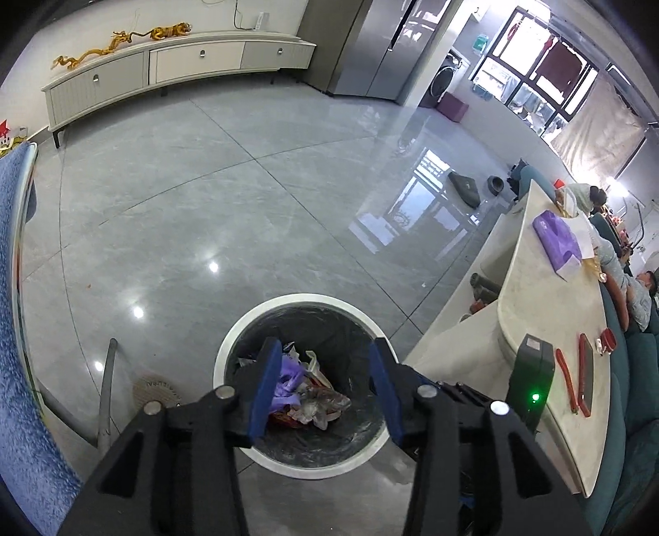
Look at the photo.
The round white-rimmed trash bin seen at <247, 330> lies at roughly 30.2cm from the camera.
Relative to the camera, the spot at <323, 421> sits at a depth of 36.3cm.
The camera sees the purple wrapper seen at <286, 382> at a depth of 36.3cm.
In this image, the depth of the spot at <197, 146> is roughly 82.4cm.
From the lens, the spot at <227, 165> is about 80.9cm away.
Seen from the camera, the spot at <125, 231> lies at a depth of 55.8cm.
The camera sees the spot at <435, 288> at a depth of 80.4cm.
